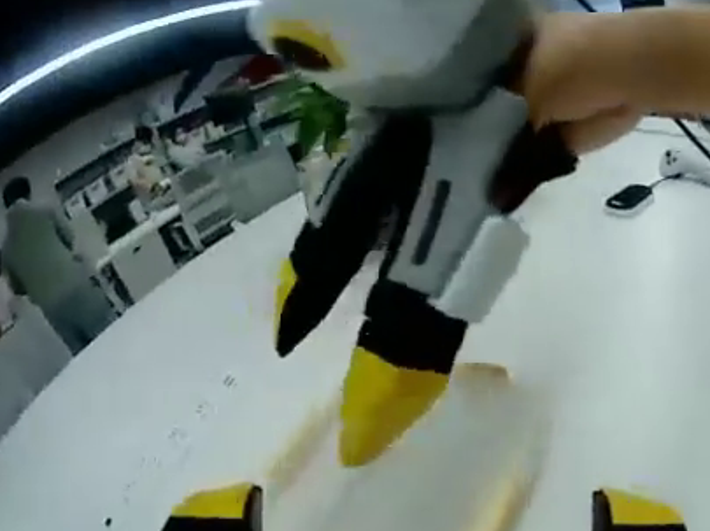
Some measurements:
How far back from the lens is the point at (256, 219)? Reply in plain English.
The camera is separated from the point at (256, 219) by 1051 millimetres.
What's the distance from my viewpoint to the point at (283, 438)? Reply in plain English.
The point at (283, 438) is at a depth of 279 millimetres.
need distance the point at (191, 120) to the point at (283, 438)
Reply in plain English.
The estimated distance from the point at (283, 438) to the point at (191, 120) is 5822 millimetres.
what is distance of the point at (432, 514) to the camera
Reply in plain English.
From the lens, the point at (432, 514) is about 182 millimetres away.
